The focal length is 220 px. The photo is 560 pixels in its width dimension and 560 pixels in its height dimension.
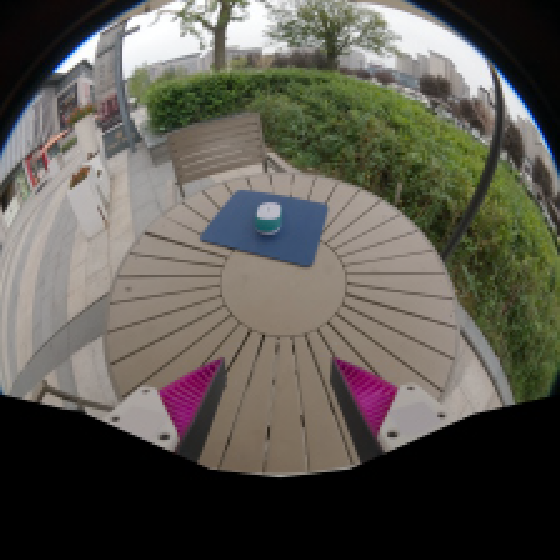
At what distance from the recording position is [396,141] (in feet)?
4.465

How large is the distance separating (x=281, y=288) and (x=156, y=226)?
0.381 m

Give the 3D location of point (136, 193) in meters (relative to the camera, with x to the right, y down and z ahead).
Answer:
(-1.642, -0.973, 1.947)

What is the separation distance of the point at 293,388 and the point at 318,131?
7.764 feet

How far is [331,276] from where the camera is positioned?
0.417 m

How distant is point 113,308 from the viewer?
0.364m

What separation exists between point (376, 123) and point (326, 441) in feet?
6.976

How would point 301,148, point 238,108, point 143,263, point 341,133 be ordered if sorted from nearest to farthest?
point 143,263 → point 341,133 → point 301,148 → point 238,108

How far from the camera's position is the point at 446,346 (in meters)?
0.321

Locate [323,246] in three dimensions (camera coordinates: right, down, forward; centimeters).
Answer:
(9.3, -7.1, 46.1)

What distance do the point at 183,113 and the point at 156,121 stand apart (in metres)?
0.429

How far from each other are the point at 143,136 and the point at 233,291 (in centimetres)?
400.3

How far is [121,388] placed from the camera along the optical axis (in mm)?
274

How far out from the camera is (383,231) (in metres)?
0.493

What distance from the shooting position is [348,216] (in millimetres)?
520

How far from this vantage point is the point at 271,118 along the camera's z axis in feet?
6.828

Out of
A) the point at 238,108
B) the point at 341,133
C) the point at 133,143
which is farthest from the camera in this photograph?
the point at 133,143

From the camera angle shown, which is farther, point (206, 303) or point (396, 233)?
point (396, 233)

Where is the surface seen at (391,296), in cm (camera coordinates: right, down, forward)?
(21.7, 3.3, 38.9)

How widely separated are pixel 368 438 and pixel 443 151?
208.0 centimetres

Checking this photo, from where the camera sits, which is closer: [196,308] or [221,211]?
[196,308]

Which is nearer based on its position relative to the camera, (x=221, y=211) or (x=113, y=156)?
(x=221, y=211)

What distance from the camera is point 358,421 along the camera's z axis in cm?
8.2
